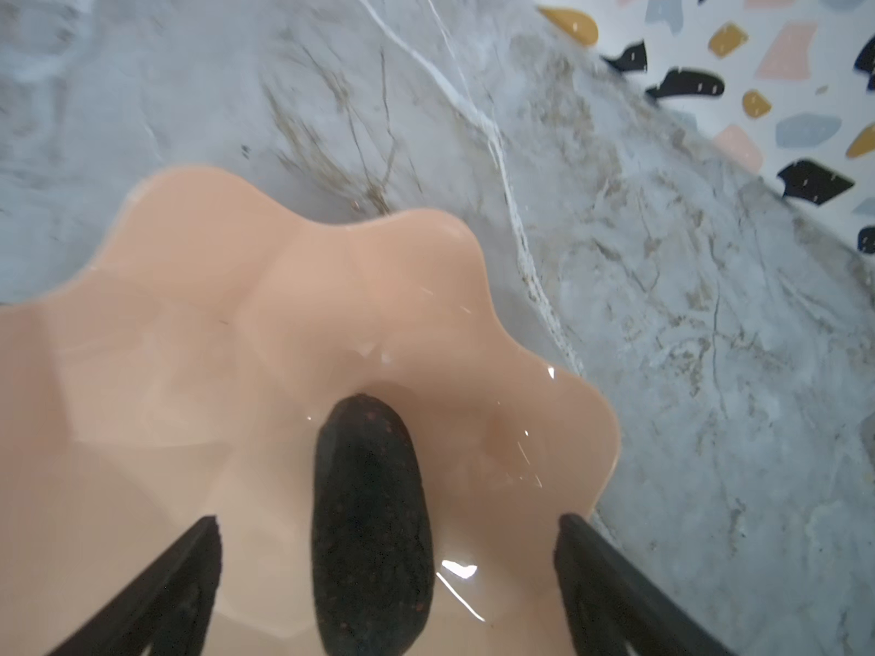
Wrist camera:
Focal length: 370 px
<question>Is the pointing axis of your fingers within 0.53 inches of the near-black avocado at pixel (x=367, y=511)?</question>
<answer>Nope</answer>
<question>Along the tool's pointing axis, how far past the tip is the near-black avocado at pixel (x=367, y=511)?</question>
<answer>Approx. 0.027 metres.</answer>
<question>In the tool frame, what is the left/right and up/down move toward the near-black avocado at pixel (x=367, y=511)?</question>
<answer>0.006 metres left; 0.029 metres down.</answer>
